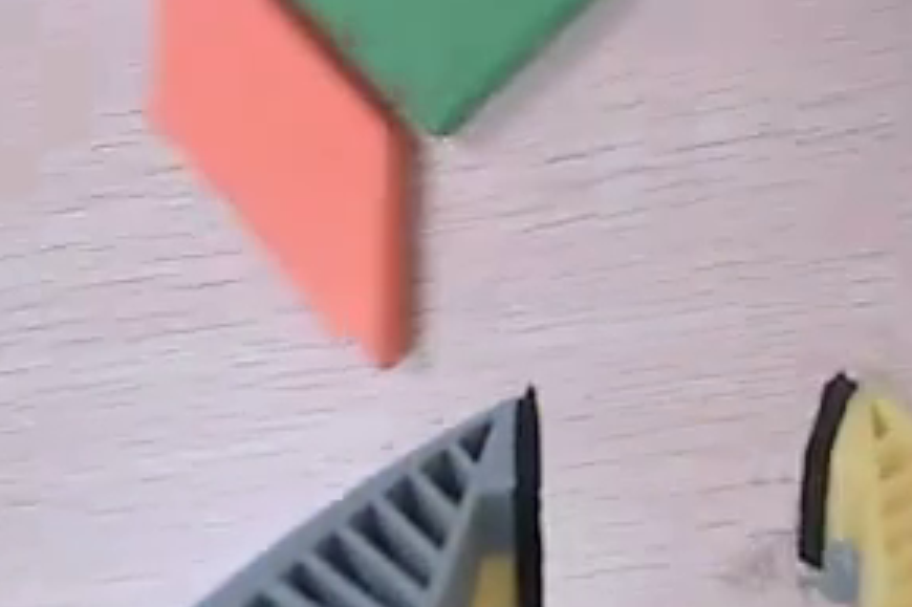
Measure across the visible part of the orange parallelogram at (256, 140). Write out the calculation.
True size ≈ 2.7 cm
Edge pixels: (206, 183), (347, 63)
Apparent size = √((347 − 206)² + (183 − 63)²) = 185 px
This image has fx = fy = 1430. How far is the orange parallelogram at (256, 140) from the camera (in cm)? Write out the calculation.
Depth = focal length × true size ÷ apparent size = 1430 × 2.7 ÷ 185 = 20.9 cm
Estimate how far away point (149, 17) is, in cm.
21.0
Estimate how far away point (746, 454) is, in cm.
20.5
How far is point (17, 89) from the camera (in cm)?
21.5
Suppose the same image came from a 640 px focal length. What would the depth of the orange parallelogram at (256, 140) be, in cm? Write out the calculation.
Depth = focal length × true size ÷ apparent size = 640 × 2.7 ÷ 185 = 9.3 cm
